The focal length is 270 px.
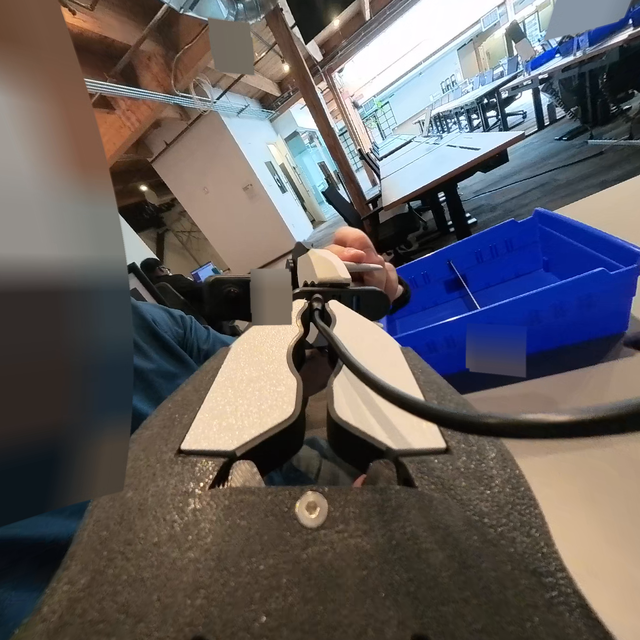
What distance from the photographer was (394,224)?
2.277 m

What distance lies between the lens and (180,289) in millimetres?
2398

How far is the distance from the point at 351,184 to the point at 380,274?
3938mm

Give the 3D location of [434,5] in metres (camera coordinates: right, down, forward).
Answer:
(2.019, -5.524, 4.721)

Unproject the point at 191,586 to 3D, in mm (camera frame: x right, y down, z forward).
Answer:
(-20, 41, 41)

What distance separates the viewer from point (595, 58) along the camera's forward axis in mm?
2271

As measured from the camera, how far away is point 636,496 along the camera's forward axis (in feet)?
0.684

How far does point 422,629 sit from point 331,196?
233.7 cm

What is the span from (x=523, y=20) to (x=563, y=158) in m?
3.219

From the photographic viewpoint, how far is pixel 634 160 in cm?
201.5

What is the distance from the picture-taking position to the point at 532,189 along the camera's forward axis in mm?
2531

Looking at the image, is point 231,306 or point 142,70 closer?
point 231,306

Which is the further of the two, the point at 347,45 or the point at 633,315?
the point at 347,45

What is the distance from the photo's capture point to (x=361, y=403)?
0.075 m

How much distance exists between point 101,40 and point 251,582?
4605 millimetres

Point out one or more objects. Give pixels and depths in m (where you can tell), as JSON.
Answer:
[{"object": "thin divider", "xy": [466, 289]}, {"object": "blue bin", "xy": [433, 332], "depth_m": 0.338}, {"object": "usb cable", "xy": [415, 412]}, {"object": "pale table", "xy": [571, 485], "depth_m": 0.232}]

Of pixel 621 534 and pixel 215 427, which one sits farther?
pixel 621 534

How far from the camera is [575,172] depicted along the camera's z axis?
2354mm
